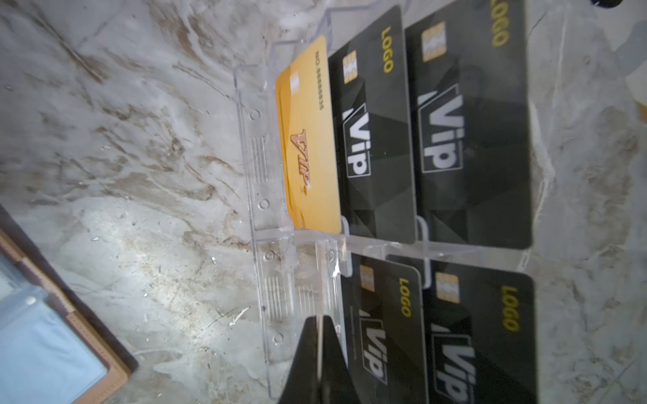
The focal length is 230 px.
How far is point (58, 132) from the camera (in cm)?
15.1
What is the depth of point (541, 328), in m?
0.214
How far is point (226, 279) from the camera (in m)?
0.171
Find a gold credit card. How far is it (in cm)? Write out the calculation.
Location: (304, 110)
Edge pixels: (299, 55), (314, 230)
Size in pixels = √((314 - 299)² + (230 - 55)²) = 176 px
True size ≈ 9.1 cm
Depth = focal length · true size / size in pixels = 230 · 9.1 / 176 = 11.9 cm
